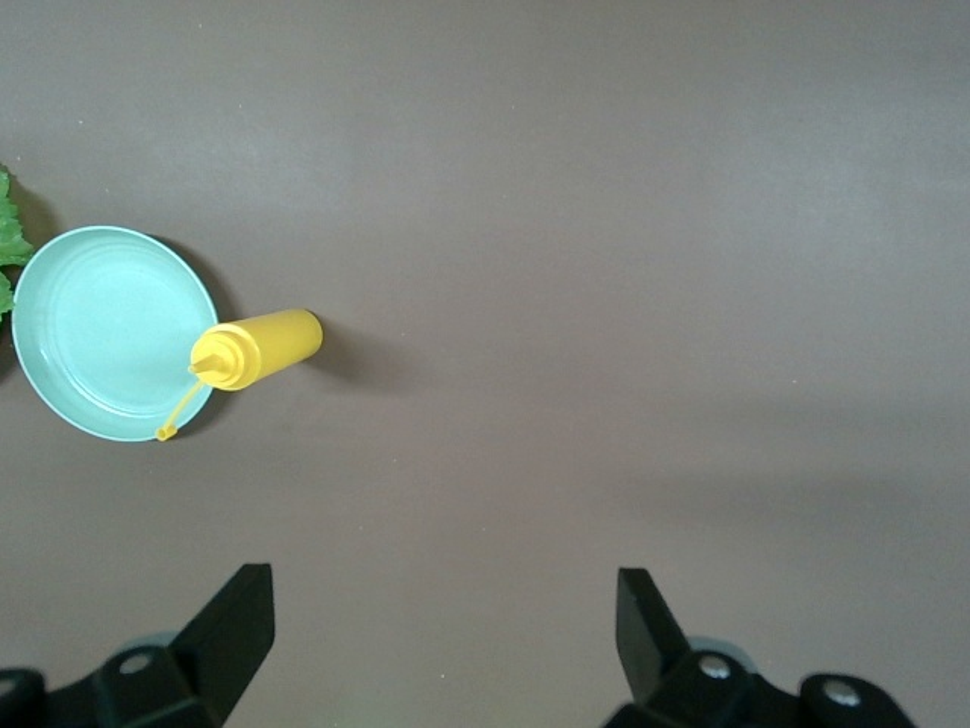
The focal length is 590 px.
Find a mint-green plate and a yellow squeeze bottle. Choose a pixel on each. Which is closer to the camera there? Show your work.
Mint-green plate: at (106, 334), depth ≈ 56.1 cm
Yellow squeeze bottle: at (259, 349), depth ≈ 41.6 cm
Compare the depths: 41.6 < 56.1
Closer: yellow squeeze bottle
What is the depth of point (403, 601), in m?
0.592
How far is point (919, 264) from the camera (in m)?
0.491
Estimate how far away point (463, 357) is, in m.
0.537
